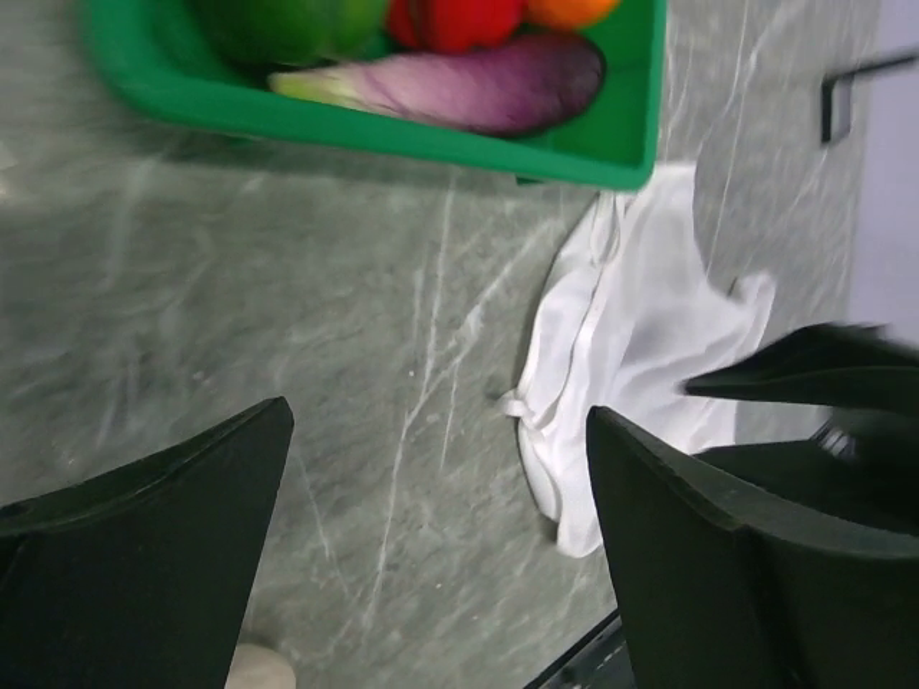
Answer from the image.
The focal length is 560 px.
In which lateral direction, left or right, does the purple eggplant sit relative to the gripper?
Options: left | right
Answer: right
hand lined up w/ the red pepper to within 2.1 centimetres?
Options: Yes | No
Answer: No
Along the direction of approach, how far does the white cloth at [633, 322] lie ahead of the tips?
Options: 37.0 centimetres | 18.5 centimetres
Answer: 18.5 centimetres
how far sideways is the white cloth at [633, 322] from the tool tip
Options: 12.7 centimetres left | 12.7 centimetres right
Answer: 12.7 centimetres right
